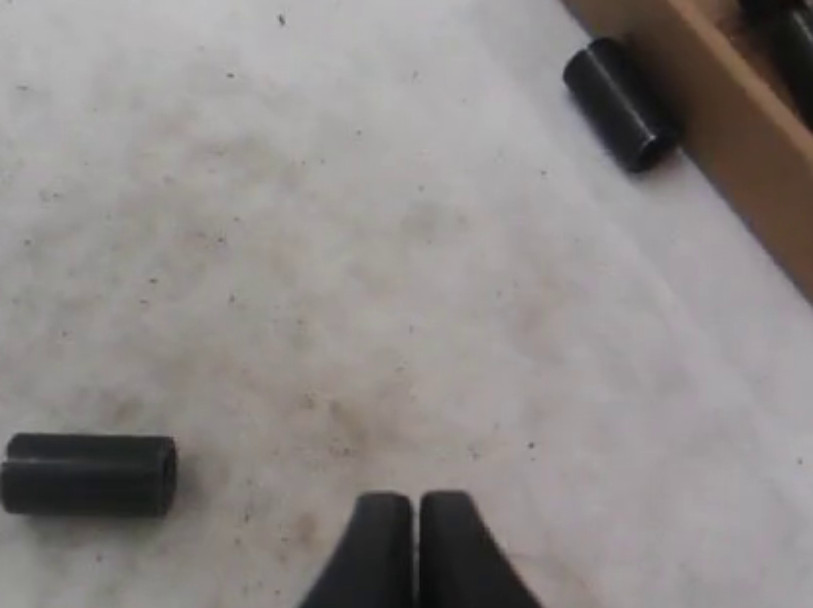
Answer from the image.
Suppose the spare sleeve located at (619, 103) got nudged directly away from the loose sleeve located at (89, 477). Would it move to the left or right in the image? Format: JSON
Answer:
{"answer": "right"}
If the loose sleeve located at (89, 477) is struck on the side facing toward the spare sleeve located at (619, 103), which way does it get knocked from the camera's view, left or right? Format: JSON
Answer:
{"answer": "left"}
